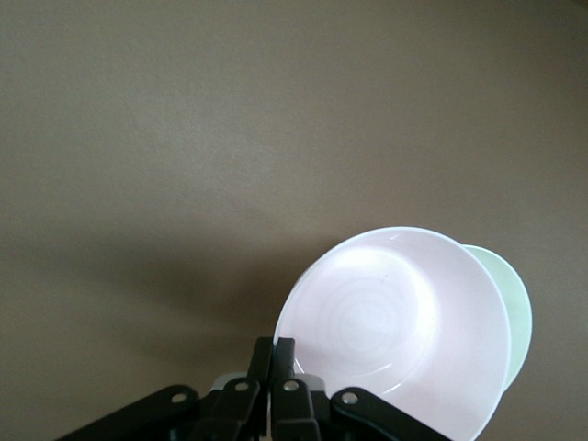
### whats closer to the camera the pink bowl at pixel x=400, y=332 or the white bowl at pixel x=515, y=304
The pink bowl

